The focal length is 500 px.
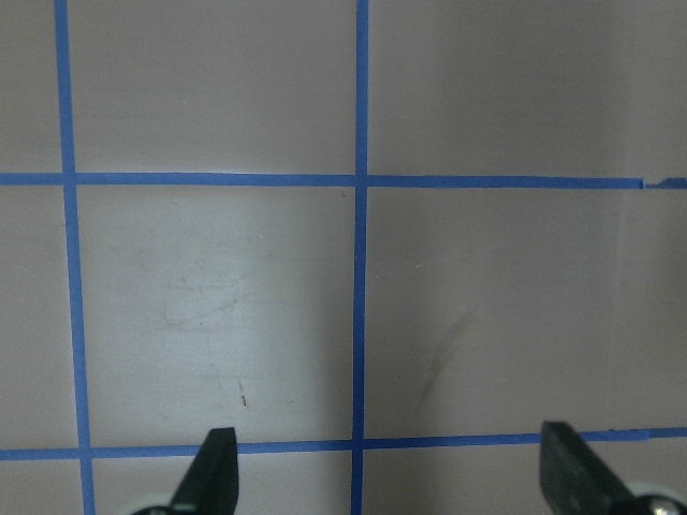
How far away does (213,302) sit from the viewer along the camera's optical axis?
43.2 cm

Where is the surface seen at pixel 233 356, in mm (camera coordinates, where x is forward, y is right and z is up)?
(440, -102, -89)

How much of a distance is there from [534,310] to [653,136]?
0.619 feet

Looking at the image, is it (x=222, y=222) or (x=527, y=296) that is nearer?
(x=222, y=222)

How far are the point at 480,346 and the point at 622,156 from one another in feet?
0.698

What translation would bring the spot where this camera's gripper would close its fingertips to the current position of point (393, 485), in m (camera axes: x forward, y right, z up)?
(0.307, 0.031, -0.157)

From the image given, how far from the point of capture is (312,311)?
1.444 ft

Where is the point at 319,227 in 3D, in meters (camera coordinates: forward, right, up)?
(0.431, -0.025, 0.025)

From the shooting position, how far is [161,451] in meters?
0.446

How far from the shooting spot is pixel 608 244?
1.488 ft

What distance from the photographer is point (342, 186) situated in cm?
42.8

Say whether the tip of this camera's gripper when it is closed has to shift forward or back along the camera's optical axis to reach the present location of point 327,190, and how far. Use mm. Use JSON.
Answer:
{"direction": "forward", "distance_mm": 267}

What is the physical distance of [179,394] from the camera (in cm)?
44.0

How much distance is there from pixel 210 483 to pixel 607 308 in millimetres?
439

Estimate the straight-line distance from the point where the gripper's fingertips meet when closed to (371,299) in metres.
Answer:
0.283

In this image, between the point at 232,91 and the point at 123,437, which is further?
the point at 123,437

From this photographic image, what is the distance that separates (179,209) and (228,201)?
0.135 feet

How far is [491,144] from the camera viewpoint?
0.433 m

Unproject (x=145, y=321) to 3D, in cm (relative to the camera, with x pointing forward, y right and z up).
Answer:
(42.9, -17.5, -5.6)

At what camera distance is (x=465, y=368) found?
1.502ft

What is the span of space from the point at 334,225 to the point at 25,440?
13.03 inches

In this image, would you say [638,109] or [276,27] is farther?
[638,109]

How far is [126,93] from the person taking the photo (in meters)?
0.404

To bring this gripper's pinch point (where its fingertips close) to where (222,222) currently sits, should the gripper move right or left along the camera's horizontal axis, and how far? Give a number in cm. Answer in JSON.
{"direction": "left", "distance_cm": 11.9}

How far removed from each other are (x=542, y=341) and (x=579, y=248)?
92 mm
